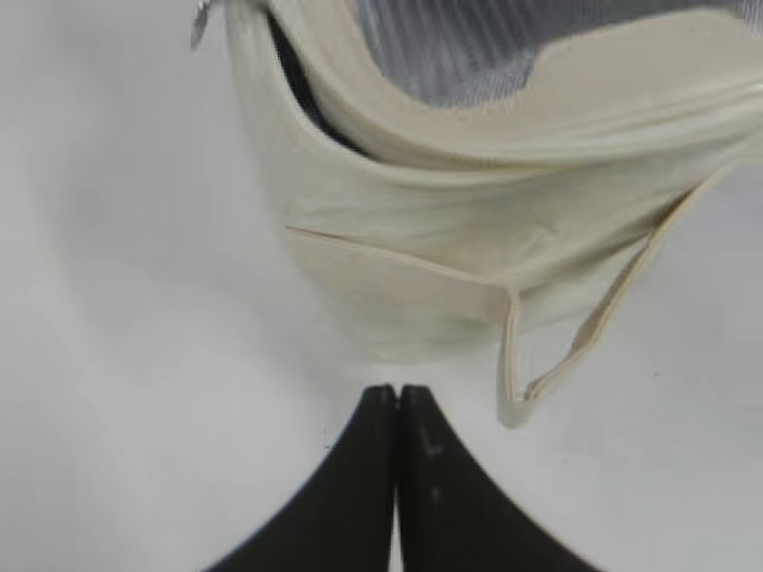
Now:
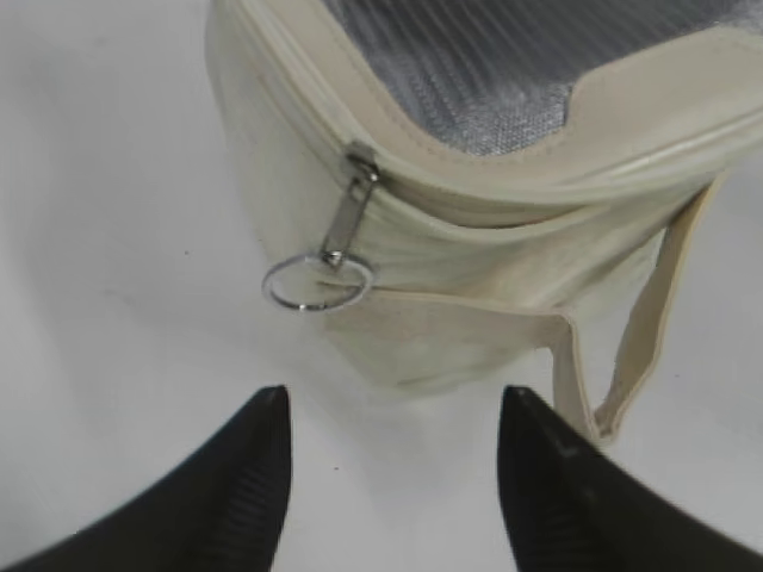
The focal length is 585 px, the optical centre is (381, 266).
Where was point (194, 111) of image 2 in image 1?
[225, 97]
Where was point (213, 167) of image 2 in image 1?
[239, 152]
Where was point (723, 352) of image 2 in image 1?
[728, 358]
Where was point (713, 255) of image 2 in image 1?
[728, 260]
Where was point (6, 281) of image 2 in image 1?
[42, 251]
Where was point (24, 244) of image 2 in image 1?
[60, 218]
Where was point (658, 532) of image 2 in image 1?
on the gripper
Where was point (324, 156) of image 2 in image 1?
moved
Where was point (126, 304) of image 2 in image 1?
[149, 278]
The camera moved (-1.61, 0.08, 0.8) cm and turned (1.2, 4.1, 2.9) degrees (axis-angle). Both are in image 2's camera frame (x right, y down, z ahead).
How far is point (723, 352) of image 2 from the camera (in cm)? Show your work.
Same point in image 1: (728, 358)
Lens distortion: small
With the camera's turn undone = (728, 358) rotated by (-1.2, -4.1, -2.9) degrees = (679, 351)
Parallax in x = 679 - 723 = -44 px
Pixels from centre = 679 - 381 = 298 px
Depth = (focal length × move right - pixels from centre × move ahead) / parallax = (585 × (-1.61) - 298 × 0.8) / (-44) = (-941.85 - 238.4) / (-44) = -1180.25 / (-44) = 26.8 cm
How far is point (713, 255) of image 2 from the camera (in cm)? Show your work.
Same point in image 1: (728, 260)
Lens distortion: small
With the camera's turn undone = (728, 260) rotated by (-1.2, -4.1, -2.9) degrees = (673, 256)
Parallax in x = 673 - 713 = -40 px
Pixels from centre = 673 - 381 = 292 px
Depth = (focal length × move right - pixels from centre × move ahead) / parallax = (585 × (-1.61) - 292 × 0.8) / (-40) = (-941.85 - 233.6) / (-40) = -1175.45 / (-40) = 29.4 cm
